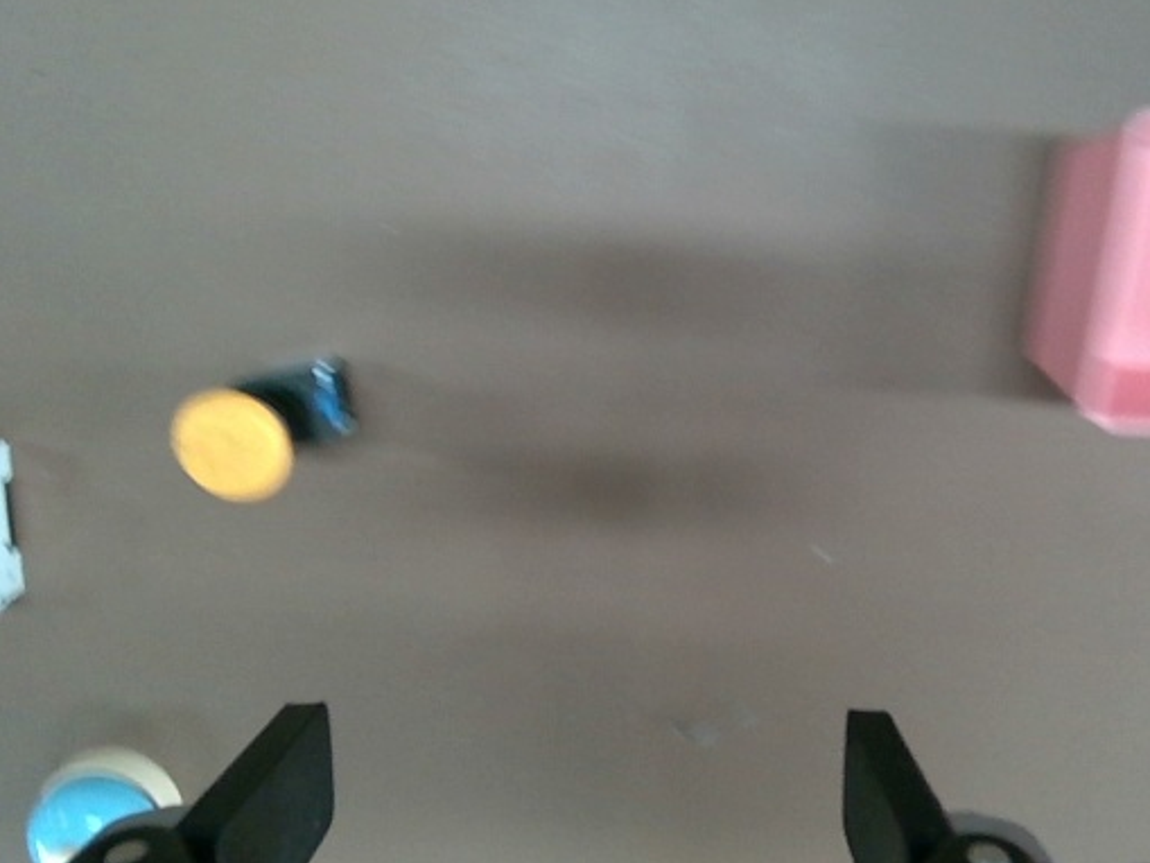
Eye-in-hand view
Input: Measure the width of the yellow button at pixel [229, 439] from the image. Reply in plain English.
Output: 4.0 centimetres or so.
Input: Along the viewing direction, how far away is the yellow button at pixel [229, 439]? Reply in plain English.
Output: Looks like 30.1 centimetres.
